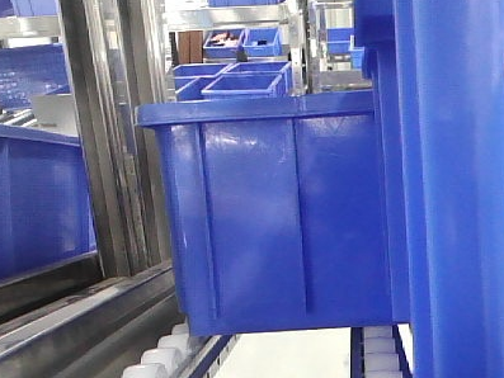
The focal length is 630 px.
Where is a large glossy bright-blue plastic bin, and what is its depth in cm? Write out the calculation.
Location: (274, 180)
Edges: (257, 100), (272, 330)
Span in the image = sqrt((272 - 257)**2 + (330 - 100)**2) = 230 px
Real span ~ 18.0 cm
Depth = focal length * real span / span in the image = 630 * 18.0 / 230 = 49.3 cm
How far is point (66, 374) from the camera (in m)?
0.462
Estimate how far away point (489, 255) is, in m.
0.116
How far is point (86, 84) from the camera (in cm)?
81.5
